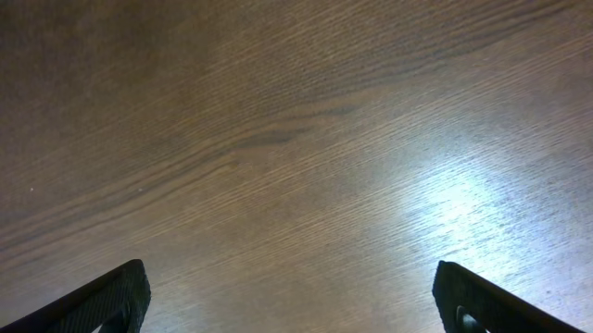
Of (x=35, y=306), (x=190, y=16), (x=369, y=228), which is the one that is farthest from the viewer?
(x=35, y=306)

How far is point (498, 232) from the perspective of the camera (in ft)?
0.841

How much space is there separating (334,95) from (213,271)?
0.597 ft

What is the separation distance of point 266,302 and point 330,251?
0.078 meters

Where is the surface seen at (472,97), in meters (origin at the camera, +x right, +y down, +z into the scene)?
(0.135, -0.051, 0.226)

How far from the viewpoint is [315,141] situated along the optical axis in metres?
0.234

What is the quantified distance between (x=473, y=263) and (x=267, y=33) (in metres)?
0.258

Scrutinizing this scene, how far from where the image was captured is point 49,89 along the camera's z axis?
0.223 meters

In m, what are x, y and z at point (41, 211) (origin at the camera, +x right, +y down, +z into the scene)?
(-0.212, 0.039, 0.250)

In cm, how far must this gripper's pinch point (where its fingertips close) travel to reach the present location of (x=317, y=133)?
15.1

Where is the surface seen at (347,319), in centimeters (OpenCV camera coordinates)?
(5.1, 14.4, 27.9)

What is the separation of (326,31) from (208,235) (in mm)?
187

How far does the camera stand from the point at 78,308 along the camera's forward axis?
65 millimetres

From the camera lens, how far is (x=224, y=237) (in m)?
0.256

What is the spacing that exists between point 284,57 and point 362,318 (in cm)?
24.1

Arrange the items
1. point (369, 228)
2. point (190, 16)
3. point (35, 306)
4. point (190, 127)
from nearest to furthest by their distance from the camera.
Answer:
point (190, 16), point (190, 127), point (369, 228), point (35, 306)

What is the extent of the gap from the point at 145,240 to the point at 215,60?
0.161m

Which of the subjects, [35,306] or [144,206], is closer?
[144,206]

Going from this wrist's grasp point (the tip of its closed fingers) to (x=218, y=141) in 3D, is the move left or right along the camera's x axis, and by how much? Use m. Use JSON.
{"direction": "left", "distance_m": 0.059}

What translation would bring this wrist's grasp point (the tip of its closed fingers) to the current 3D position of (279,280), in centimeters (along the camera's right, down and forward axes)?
(-1.3, 6.8, 17.3)

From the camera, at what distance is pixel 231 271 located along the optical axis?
26.5cm

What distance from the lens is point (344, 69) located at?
0.220 meters

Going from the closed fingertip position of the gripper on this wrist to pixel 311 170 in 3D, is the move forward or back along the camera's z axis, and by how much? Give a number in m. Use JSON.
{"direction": "forward", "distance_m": 0.146}

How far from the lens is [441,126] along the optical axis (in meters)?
0.232

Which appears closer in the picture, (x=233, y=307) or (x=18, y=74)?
(x=18, y=74)

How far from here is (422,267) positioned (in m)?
0.265

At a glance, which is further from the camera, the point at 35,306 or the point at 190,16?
the point at 35,306
